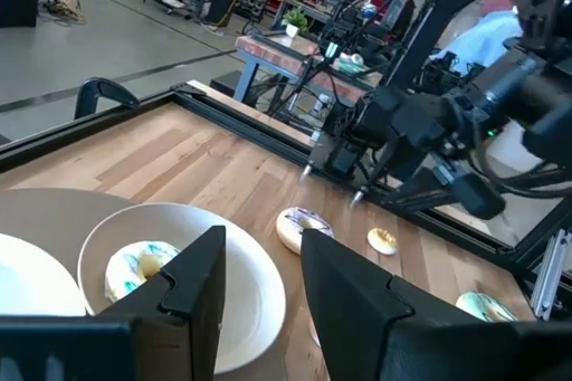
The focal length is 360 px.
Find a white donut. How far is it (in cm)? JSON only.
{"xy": [137, 262], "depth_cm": 32.6}
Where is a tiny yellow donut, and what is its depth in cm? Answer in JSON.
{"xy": [383, 241], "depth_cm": 58.3}
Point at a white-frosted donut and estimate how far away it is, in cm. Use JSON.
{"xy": [296, 219], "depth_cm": 51.2}
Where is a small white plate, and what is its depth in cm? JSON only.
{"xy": [172, 224], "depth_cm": 41.7}
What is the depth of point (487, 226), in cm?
76.2
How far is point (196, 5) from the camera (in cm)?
561.7
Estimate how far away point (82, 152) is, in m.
0.51
